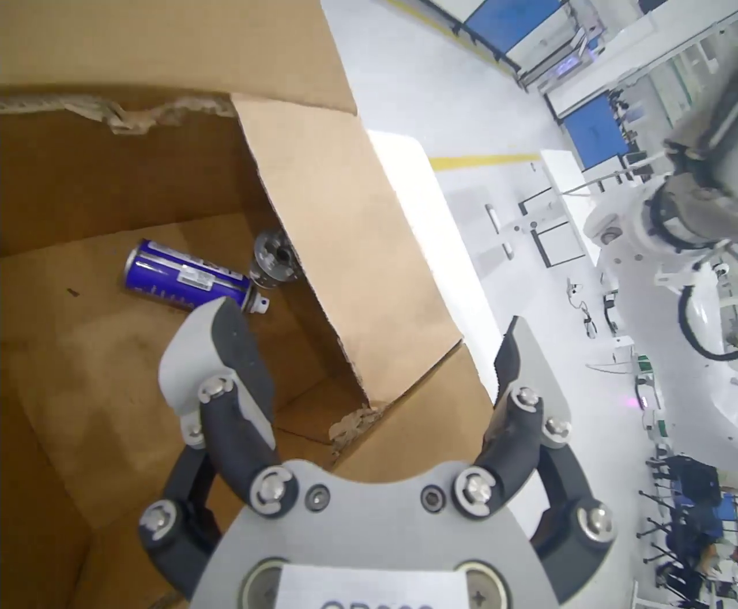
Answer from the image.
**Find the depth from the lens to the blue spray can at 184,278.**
Approx. 8.9 in

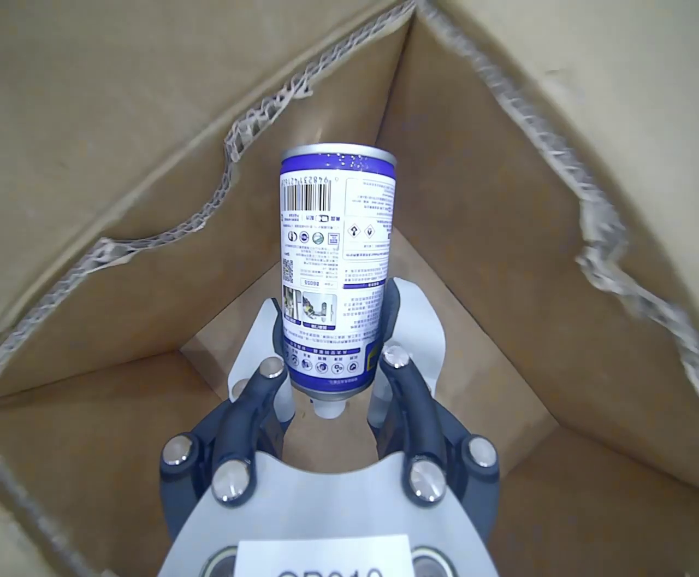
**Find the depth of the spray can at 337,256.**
Approx. 3.6 in

